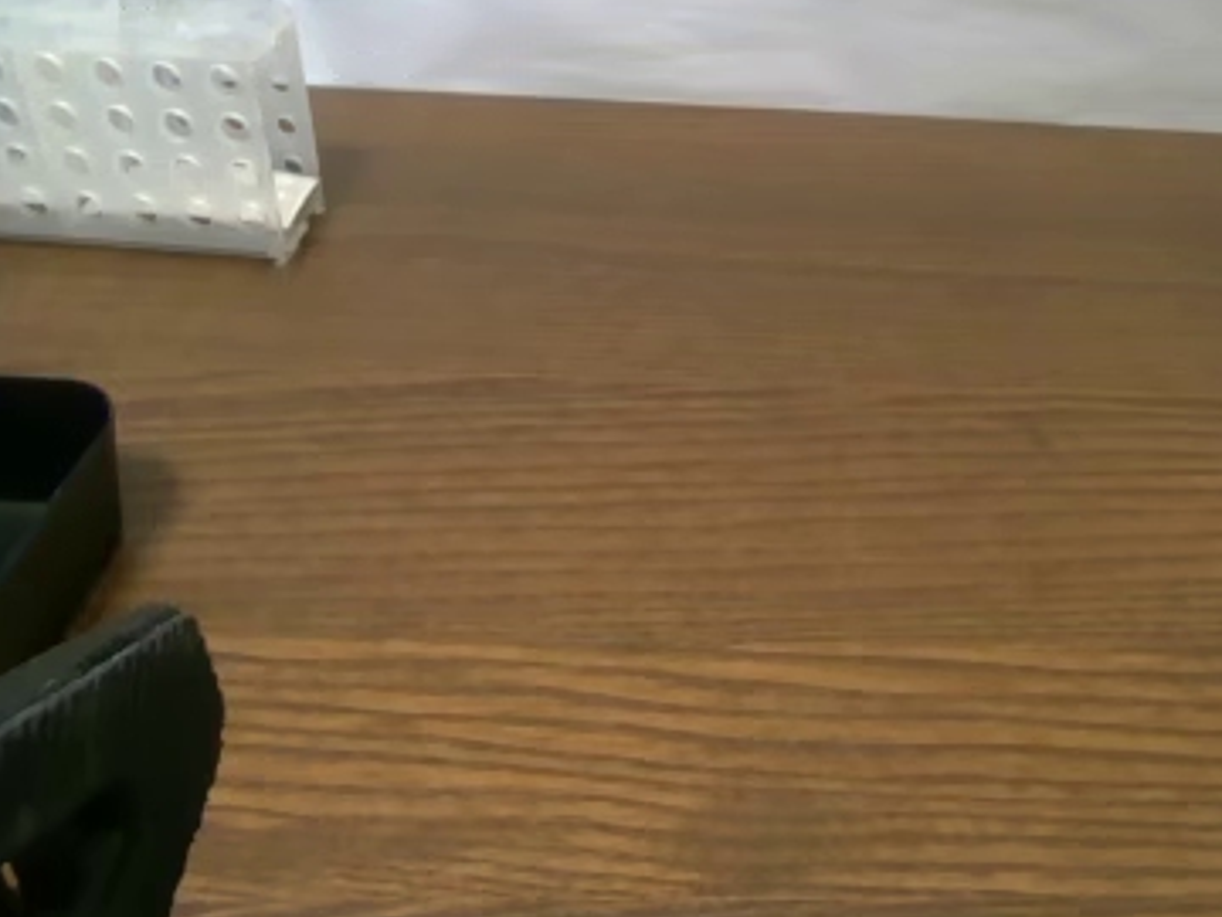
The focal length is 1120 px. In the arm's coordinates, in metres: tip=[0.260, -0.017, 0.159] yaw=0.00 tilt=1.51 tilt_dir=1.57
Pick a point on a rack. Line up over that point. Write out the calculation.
Rack: pixel (45, 130)
Where the gripper would land: below the image
Offset right in the image ≈ -0.273 m
Offset up in the image ≈ 0.329 m
Image right, in the arm's axes = (cos(yaw), sin(yaw)) = (cos(0.00), sin(0.00)) = (1.000, 0.000)
Image up, in the arm's axes = (-sin(yaw), cos(yaw)) = (0.000, 1.000)
Move = offset right × image right + offset up × image up = -0.273 × (1.000, 0.000) + 0.329 × (0.000, 1.000) = (-0.273, 0.329) m
Goal = tip + move = (0.260, -0.017) + (-0.273, 0.329) = (-0.013, 0.312) m
Distance to move = √((-0.273)² + 0.329²) = 0.428 m
Already lined up (within 0.02 m)? 0.428 ≥ 0.02, so no
